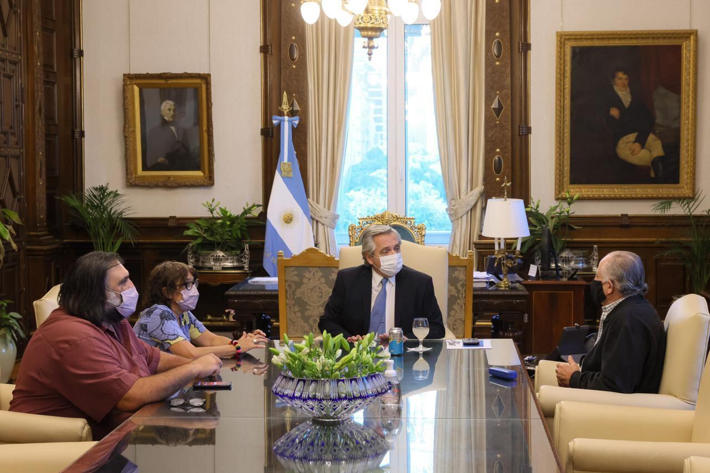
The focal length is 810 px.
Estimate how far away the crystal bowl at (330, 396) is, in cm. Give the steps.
Opposite edges: (271, 390), (388, 390)
Actual span: about 34.6 cm
Span in pixels = 388 - 271 = 117 px
Distance from the camera = focal length * actual span / span in pixels = 810 * 34.6 / 117 = 239.5 cm
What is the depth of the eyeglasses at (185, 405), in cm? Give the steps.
Opposite edges: (169, 404), (205, 404)
Actual span: about 12.8 cm
Span in pixels = 205 - 169 = 36 px
Distance from the camera = focal length * actual span / span in pixels = 810 * 12.8 / 36 = 288.0 cm
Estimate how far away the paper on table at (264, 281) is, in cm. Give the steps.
Opposite edges: (248, 281), (278, 280)
Actual span: about 22.9 cm
Span in pixels = sqrt((278 - 248)^2 + (281 - 280)^2) = 30 px
Distance from the camera = focal length * actual span / span in pixels = 810 * 22.9 / 30 = 618.3 cm
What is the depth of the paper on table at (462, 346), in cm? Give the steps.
Opposite edges: (446, 343), (491, 343)
Actual span: about 22.3 cm
Span in pixels = 491 - 446 = 45 px
Distance from the camera = focal length * actual span / span in pixels = 810 * 22.3 / 45 = 401.4 cm
